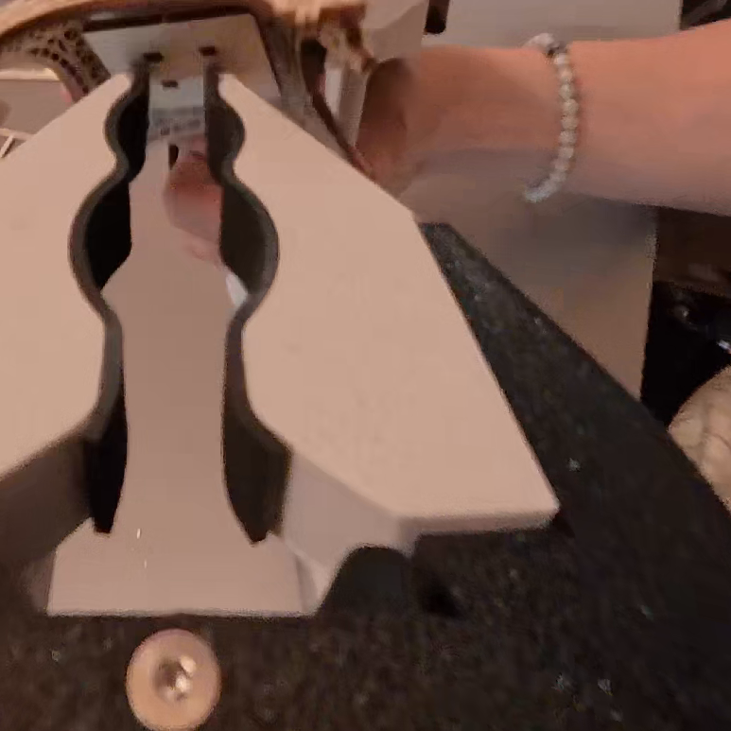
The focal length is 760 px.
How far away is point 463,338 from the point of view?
0.287 ft

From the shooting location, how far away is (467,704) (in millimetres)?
59

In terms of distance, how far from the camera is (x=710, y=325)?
0.411m

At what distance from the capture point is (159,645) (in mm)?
57

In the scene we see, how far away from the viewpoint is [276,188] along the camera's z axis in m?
0.100

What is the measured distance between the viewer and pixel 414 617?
0.066m

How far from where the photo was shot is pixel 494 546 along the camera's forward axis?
0.238 ft

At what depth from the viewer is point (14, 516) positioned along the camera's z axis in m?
0.067

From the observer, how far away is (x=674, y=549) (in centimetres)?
7.6
